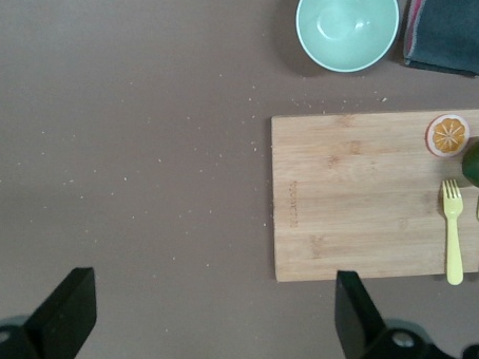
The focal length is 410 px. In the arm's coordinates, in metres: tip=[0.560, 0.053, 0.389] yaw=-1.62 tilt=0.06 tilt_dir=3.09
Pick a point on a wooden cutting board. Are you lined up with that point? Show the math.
Wooden cutting board: at (357, 176)
Spot straight below the gripper: (235, 125)
Gap right in the image ≈ 0.163 m
Gap up in the image ≈ -0.070 m
Image right, in the arm's axes = (cos(yaw), sin(yaw)) = (cos(-1.62), sin(-1.62)) = (-0.049, -0.999)
Image up, in the arm's axes = (-sin(yaw), cos(yaw)) = (0.999, -0.049)
Move = gap right × image right + gap up × image up = 0.163 × (-0.049, -0.999) + (-0.070) × (0.999, -0.049) = (-0.078, -0.159) m
Target = tip + move = (0.560, 0.053) + (-0.078, -0.159) = (0.482, -0.106) m
Length of the move = √((-0.078)² + (-0.159)²) = 0.177 m
Lined up (within 0.02 m)? 0.177 ≥ 0.02, so no
